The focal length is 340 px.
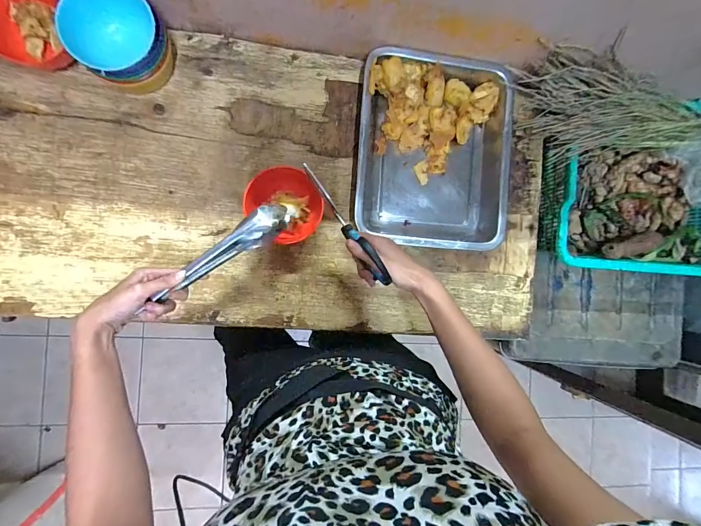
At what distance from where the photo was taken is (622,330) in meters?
0.71

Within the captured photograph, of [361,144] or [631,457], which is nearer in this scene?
[361,144]

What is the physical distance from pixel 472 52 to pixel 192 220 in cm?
49.9

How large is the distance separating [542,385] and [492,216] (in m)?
1.35

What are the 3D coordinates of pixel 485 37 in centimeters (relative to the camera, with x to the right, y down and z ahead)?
(19.5, -32.6, 49.5)

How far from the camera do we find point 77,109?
502mm

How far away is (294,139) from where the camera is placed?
548 mm

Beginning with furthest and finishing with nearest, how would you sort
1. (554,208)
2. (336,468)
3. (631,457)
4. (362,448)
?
(631,457)
(554,208)
(362,448)
(336,468)

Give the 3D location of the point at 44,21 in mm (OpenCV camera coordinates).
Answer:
(-416, -327, 464)

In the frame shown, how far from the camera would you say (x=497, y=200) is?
55.5 cm

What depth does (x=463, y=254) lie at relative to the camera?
58.6 centimetres

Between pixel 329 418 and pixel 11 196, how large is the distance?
544mm

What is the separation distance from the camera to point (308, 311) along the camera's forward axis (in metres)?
0.54

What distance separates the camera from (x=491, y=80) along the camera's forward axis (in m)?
0.56

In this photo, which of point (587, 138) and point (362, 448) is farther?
point (587, 138)

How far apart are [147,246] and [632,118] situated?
80.6cm

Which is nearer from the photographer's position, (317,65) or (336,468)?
(336,468)

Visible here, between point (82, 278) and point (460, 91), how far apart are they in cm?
64.5

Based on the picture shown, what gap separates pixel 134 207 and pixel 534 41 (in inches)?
24.87

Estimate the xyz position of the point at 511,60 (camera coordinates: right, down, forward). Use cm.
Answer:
(24.9, -31.4, 53.0)

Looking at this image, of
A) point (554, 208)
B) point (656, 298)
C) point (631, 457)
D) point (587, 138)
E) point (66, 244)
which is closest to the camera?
point (66, 244)

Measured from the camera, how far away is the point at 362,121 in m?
0.52

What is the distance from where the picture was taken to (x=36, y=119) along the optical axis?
1.621ft
